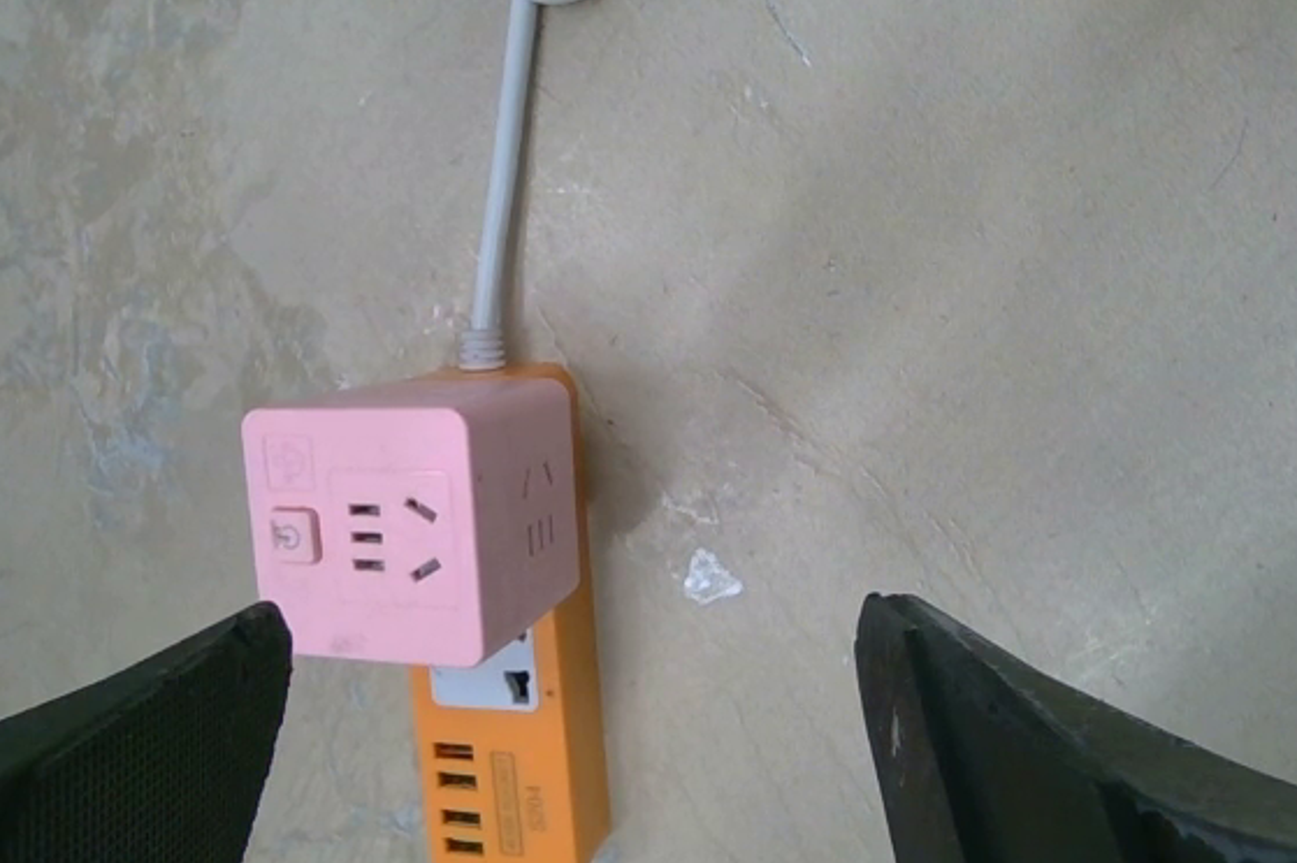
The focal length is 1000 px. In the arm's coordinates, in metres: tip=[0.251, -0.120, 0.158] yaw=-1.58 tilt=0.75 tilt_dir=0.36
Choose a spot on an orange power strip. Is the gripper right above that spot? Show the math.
Orange power strip: pixel (513, 762)
Where the gripper would land: (772, 456)
Error right in the image ≈ -0.068 m
Error up in the image ≈ -0.090 m
Image right, in the arm's axes = (cos(yaw), sin(yaw)) = (cos(-1.58), sin(-1.58)) = (-0.009, -1.000)
Image up, in the arm's axes = (-sin(yaw), cos(yaw)) = (1.000, -0.009)
Move = error right * image right + error up * image up = -0.068 * (-0.009, -1.000) + (-0.090) * (1.000, -0.009) = (-0.089, 0.069) m
Target = tip + move = (0.251, -0.120) + (-0.089, 0.069) = (0.162, -0.051) m
Length of the move = sqrt((-0.089)^2 + 0.069^2) = 0.113 m
Lined up (within 0.02 m)? 0.113 >= 0.02, so no
